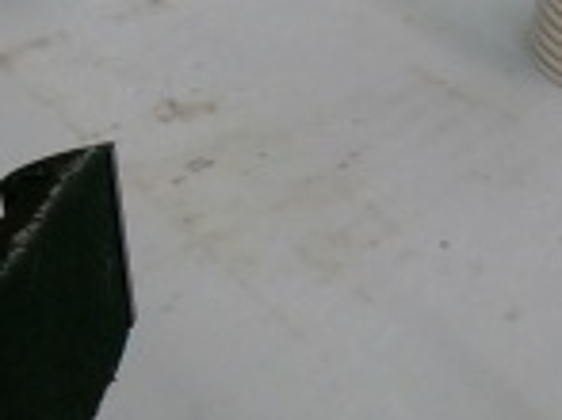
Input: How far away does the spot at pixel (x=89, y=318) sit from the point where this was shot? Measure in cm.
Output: 10.0 cm.
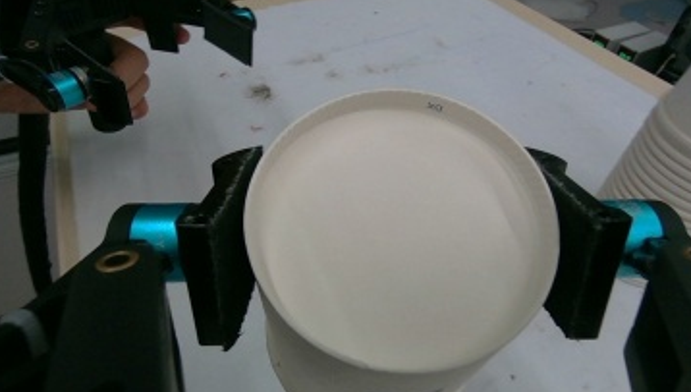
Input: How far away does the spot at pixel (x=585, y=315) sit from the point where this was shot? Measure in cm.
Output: 8.3 cm.
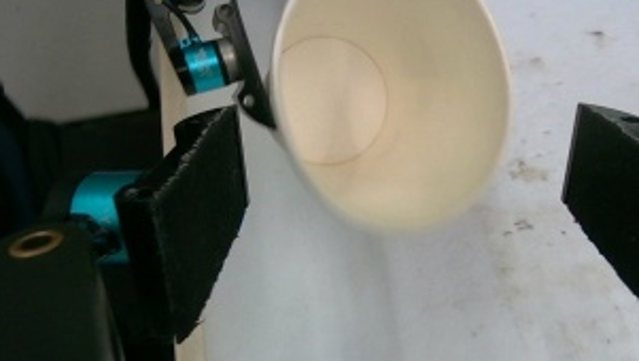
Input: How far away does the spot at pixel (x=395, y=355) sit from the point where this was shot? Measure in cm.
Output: 20.9 cm.
